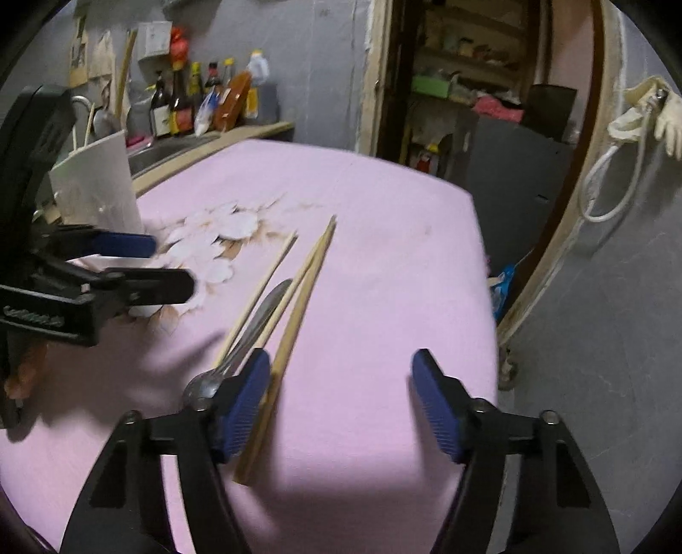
nearest pick (the point at (x=251, y=211), the point at (x=354, y=309))	the point at (x=354, y=309)
the point at (x=496, y=217) range from camera	990 millimeters
measured distance the point at (x=216, y=357) to the point at (x=354, y=309)	98 millimeters
the point at (x=373, y=405) depth from viewpoint	131 millimeters
Euclidean the point at (x=398, y=437)–the point at (x=373, y=405)	23 millimeters
the point at (x=398, y=437) z-depth	118 millimeters
measured distance the point at (x=496, y=217) to the point at (x=251, y=211)	1100 millimeters
